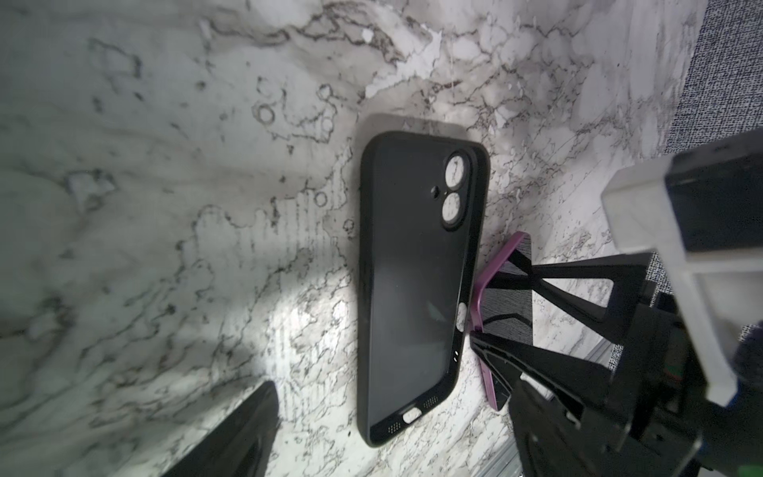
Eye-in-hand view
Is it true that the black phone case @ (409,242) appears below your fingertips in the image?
no

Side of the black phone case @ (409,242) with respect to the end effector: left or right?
right

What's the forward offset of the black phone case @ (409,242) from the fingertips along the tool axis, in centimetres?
about 5.6 centimetres

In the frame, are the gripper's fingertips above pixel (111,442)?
yes

